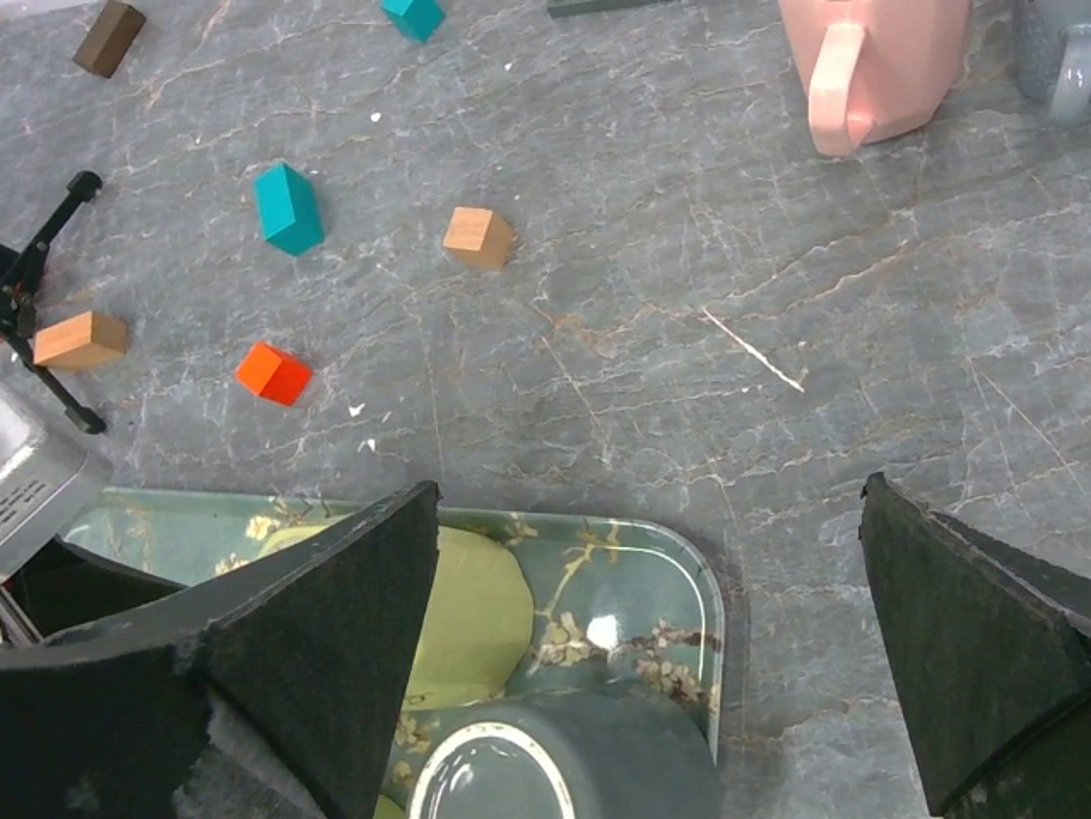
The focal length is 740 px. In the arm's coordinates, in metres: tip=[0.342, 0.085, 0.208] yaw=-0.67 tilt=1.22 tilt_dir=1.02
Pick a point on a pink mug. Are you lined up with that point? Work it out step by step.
Pink mug: pixel (874, 47)
Spot straight below the gripper: (786, 580)
Gap right in the image ≈ 0.059 m
Gap up in the image ≈ 0.195 m
Image right, in the arm's axes = (cos(yaw), sin(yaw)) = (cos(-0.67), sin(-0.67)) = (0.784, -0.621)
Image up, in the arm's axes = (-sin(yaw), cos(yaw)) = (0.621, 0.784)
Move = gap right * image right + gap up * image up = 0.059 * (0.784, -0.621) + 0.195 * (0.621, 0.784) = (0.167, 0.116) m
Target = tip + move = (0.342, 0.085) + (0.167, 0.116) = (0.509, 0.201) m
Distance to move = sqrt(0.167^2 + 0.116^2) = 0.203 m
Lined up (within 0.02 m)? 0.203 >= 0.02, so no
